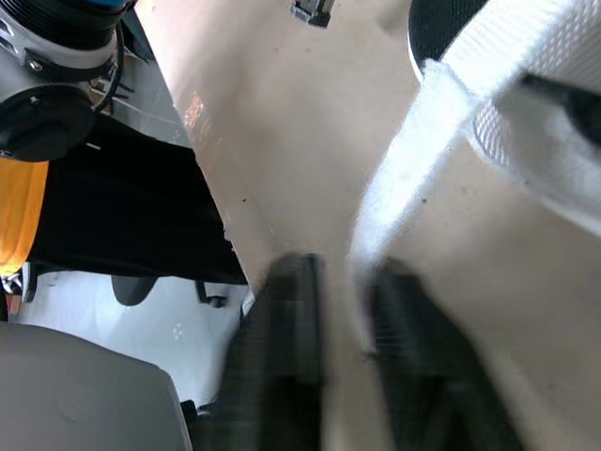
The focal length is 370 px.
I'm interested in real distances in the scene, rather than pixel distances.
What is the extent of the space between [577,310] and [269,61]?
0.576 feet

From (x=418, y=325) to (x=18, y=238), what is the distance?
60.0 cm

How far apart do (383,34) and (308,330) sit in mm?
125

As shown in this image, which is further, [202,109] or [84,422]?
[202,109]

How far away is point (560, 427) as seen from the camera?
83mm

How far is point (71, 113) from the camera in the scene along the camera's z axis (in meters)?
0.228

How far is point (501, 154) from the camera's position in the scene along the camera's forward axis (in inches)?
3.57

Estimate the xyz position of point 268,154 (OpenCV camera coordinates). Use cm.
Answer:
(-1.6, -3.8, 18.4)

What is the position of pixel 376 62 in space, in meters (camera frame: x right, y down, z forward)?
(0.029, -0.065, 0.143)

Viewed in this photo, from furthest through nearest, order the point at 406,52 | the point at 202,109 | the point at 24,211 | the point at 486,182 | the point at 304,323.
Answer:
the point at 24,211 → the point at 202,109 → the point at 406,52 → the point at 486,182 → the point at 304,323

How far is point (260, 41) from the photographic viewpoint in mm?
207

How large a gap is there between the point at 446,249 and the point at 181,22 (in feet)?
0.959

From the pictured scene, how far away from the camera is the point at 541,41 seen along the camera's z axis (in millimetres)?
63

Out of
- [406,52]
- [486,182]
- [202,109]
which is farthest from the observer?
[202,109]

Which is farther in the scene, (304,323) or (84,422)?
(84,422)

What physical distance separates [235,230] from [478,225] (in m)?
0.125

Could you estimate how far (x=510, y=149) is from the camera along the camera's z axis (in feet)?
0.276

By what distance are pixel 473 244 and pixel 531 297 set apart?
0.020 metres

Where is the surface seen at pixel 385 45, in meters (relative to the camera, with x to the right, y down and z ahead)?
(0.033, -0.071, 0.141)

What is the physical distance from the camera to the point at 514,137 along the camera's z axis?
85 millimetres

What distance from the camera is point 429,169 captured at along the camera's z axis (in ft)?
0.298

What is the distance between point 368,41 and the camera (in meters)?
0.147

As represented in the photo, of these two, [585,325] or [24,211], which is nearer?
[585,325]
